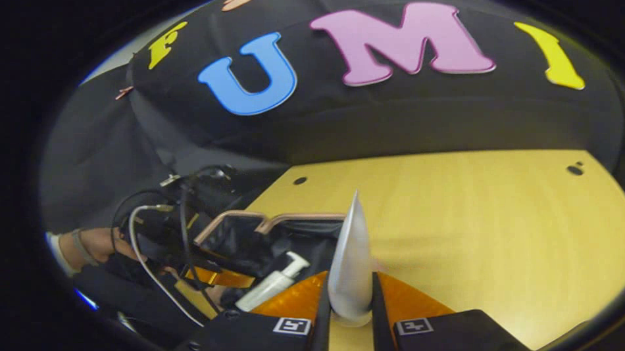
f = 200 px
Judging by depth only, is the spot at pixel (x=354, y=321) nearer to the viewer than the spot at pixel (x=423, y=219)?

yep

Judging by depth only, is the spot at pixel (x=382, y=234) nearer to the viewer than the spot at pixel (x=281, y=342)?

nope

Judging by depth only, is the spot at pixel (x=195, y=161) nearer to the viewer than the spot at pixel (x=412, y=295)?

nope

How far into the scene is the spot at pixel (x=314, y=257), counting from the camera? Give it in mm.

around 369 mm

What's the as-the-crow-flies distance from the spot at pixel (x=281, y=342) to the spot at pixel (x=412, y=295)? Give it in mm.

around 81 mm

